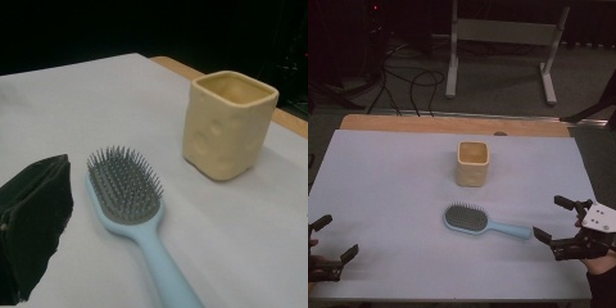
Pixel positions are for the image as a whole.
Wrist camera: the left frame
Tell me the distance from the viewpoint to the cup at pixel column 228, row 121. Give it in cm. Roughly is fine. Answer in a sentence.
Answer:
Along the camera's viewing axis, the cup at pixel column 228, row 121 is 30 centimeters out.
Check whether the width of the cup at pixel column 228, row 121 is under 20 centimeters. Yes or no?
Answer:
yes
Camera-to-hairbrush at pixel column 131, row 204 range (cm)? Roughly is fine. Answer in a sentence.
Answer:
In camera coordinates, the hairbrush at pixel column 131, row 204 has a depth of 28 centimeters.
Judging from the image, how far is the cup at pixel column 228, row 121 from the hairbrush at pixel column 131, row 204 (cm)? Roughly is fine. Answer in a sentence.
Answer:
The real-world distance between the cup at pixel column 228, row 121 and the hairbrush at pixel column 131, row 204 is approximately 13 centimeters.
